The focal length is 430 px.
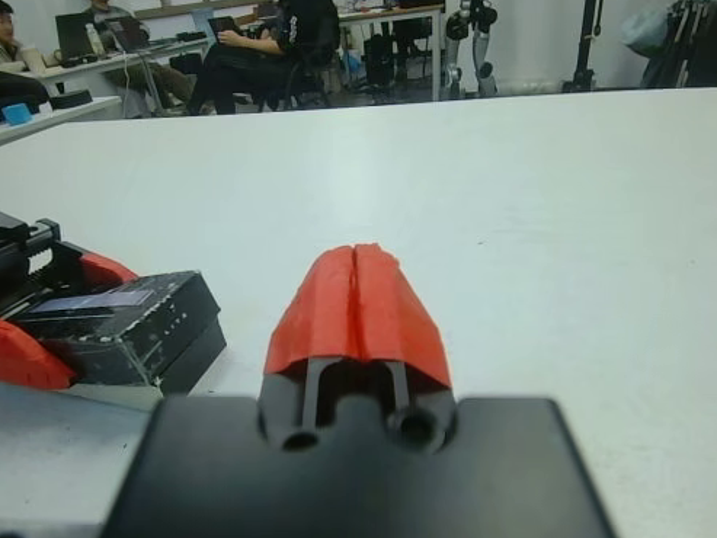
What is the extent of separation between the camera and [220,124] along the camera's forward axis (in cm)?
70.8

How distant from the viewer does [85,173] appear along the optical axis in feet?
1.728

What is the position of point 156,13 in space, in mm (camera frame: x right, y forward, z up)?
(-1539, 3388, 1938)

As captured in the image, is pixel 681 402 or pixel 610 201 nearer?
pixel 681 402

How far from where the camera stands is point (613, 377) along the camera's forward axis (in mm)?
179

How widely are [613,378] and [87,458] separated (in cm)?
21.7

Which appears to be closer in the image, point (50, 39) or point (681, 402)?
point (681, 402)

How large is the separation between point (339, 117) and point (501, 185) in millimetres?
364

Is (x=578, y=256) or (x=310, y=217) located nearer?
(x=578, y=256)

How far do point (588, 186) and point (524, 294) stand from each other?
17.1 cm

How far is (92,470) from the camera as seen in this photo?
0.534 ft

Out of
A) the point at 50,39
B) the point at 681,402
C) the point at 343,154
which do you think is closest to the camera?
the point at 681,402

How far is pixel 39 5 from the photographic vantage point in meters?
2.719

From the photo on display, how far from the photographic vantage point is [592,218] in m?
0.306

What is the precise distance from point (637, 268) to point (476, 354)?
122 mm

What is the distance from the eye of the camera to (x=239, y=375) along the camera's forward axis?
0.200m

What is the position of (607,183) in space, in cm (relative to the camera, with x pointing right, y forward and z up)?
(19.8, 35.4, 6.7)

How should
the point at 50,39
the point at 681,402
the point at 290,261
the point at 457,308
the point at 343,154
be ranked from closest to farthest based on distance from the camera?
the point at 681,402 → the point at 457,308 → the point at 290,261 → the point at 343,154 → the point at 50,39

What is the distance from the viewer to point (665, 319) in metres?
0.208

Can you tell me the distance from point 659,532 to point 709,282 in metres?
0.158

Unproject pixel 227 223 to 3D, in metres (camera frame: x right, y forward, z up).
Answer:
(-0.107, 0.356, 0.037)

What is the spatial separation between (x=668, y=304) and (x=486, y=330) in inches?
3.65

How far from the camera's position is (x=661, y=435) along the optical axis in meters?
0.154
